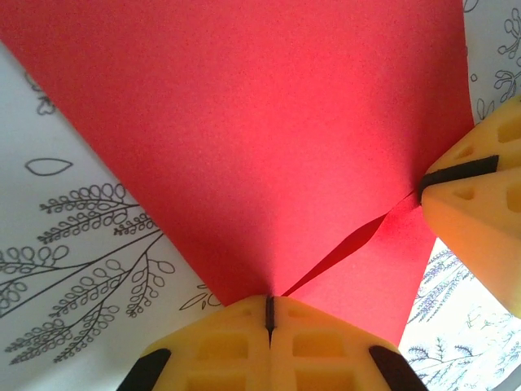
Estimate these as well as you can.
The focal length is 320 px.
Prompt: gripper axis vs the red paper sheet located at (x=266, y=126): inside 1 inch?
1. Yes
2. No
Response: 2

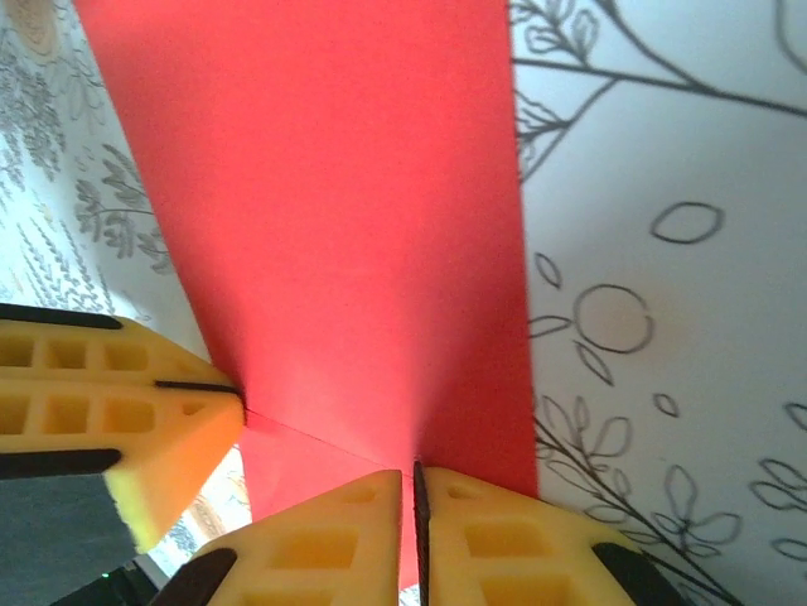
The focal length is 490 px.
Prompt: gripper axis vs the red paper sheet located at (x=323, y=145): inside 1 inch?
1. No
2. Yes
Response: 1

